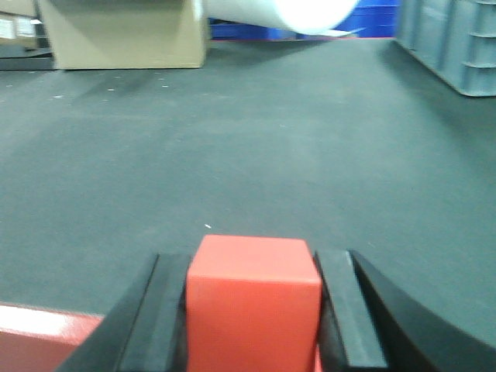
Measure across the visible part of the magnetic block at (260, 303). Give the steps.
Physical size ≈ 3.1 cm
Edges: (187, 303), (319, 303)
Size in the image = 319 − 187 = 132 px
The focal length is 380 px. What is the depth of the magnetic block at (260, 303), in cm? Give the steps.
Distance from the camera = focal length × physical size / size in the image = 380 × 3.1 / 132 = 8.9 cm
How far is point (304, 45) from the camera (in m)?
1.34
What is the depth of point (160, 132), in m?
0.79
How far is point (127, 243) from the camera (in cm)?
50.0
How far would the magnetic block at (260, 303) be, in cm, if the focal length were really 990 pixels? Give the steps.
Distance from the camera = focal length × physical size / size in the image = 990 × 3.1 / 132 = 23.2 cm
